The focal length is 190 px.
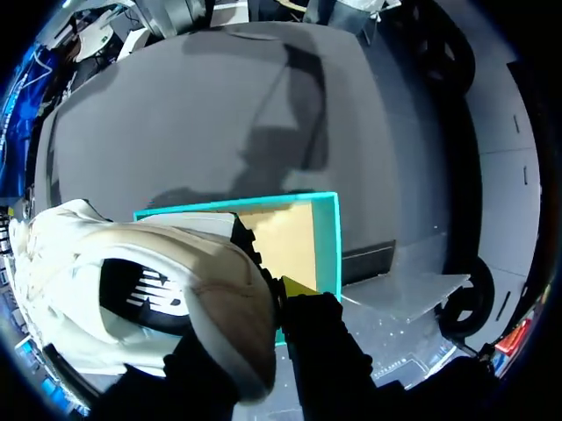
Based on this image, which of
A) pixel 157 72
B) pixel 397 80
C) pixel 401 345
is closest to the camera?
pixel 157 72

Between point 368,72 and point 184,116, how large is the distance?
596mm

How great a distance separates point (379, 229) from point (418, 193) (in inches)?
8.17

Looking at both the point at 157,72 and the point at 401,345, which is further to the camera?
the point at 401,345

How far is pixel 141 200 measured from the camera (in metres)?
0.40

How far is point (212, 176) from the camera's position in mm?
417

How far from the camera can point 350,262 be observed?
0.47 metres

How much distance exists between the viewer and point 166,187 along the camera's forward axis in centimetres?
40.6

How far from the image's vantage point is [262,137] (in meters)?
0.42

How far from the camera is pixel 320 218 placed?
0.39 metres

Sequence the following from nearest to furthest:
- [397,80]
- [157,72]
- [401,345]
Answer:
[157,72], [397,80], [401,345]

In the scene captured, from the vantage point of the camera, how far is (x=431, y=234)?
1.641 feet

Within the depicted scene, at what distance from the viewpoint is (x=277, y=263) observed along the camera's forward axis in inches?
17.42

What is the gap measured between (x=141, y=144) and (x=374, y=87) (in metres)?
0.73

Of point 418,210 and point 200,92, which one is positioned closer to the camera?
point 200,92

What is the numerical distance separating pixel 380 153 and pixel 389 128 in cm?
10.2

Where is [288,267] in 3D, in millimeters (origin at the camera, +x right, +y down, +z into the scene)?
(32, 144, 446)

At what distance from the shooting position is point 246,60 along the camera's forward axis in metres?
0.40

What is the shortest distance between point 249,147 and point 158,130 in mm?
263

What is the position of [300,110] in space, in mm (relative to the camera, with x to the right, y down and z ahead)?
(65, -259, 429)

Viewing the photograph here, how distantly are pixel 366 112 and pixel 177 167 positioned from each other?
1.789 ft

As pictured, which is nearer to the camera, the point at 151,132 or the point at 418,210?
the point at 151,132

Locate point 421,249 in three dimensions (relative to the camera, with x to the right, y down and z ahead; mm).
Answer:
(520, 140, 498)
